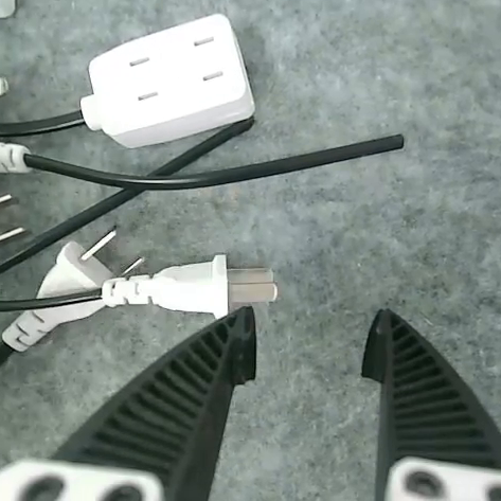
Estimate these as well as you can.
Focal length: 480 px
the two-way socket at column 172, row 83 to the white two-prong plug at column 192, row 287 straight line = 2.6 inches
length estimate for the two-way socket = 2.3 inches
